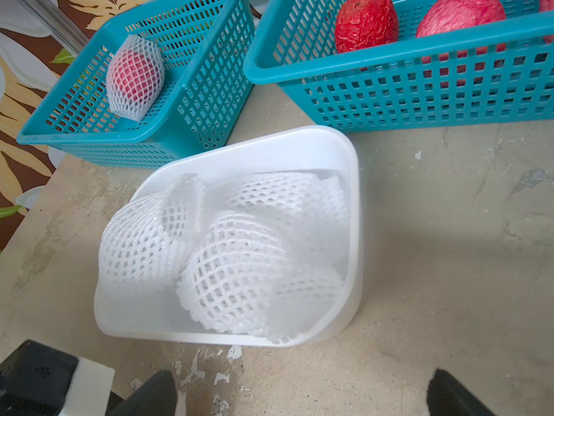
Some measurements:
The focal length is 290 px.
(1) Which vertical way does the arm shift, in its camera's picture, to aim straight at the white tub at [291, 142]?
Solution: up
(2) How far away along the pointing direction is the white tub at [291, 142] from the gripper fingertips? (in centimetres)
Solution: 19
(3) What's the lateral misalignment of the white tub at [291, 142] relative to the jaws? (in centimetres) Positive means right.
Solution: -1
